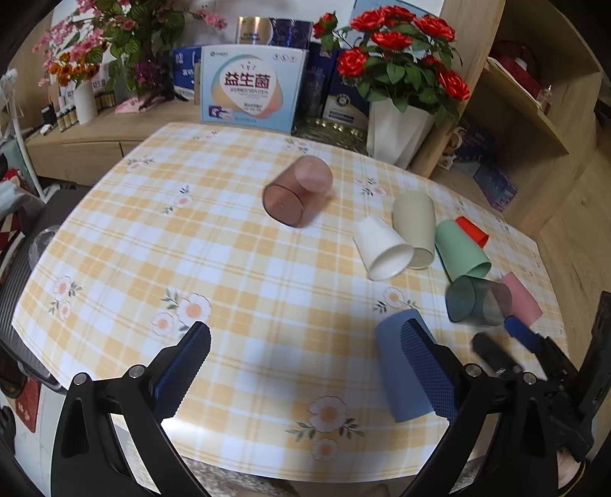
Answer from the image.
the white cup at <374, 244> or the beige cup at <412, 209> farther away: beige cup
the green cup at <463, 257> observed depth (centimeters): 29
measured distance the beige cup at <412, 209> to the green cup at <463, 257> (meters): 0.11
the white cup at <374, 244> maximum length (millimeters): 85
